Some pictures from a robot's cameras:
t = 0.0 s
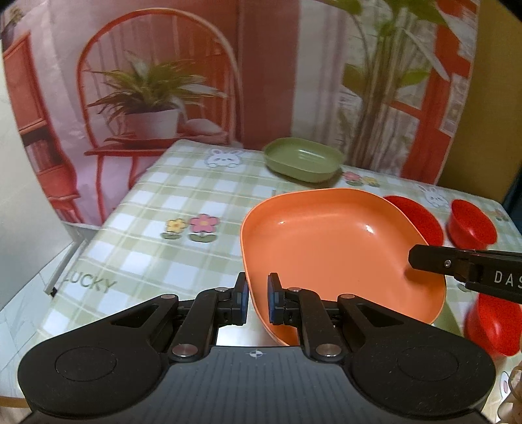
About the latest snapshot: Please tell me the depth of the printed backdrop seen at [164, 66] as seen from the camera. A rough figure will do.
40 centimeters
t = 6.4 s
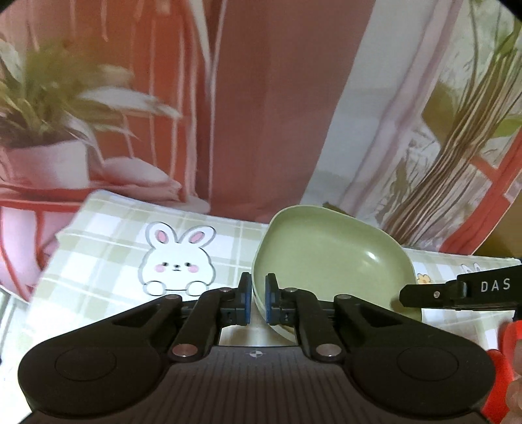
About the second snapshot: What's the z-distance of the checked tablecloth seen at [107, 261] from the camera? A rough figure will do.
19 centimeters
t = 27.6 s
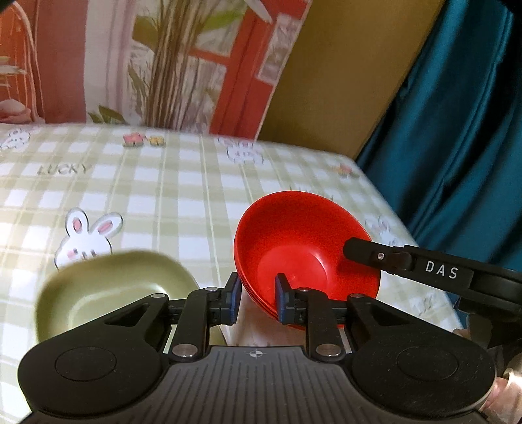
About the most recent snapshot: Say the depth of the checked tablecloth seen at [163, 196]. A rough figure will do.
30 centimeters
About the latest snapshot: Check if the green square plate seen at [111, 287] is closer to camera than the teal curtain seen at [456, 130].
yes
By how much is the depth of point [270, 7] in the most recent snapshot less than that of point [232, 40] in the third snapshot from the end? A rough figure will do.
5 centimeters
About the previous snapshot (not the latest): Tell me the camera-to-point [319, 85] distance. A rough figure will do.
17 centimeters
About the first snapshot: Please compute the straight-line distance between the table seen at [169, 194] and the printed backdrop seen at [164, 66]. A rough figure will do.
28 centimeters
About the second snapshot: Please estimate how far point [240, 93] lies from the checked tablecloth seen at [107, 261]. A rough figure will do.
18 centimeters
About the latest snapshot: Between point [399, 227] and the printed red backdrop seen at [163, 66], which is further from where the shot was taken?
point [399, 227]
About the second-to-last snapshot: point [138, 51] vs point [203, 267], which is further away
point [203, 267]
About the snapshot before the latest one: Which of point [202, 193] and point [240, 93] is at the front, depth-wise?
point [240, 93]
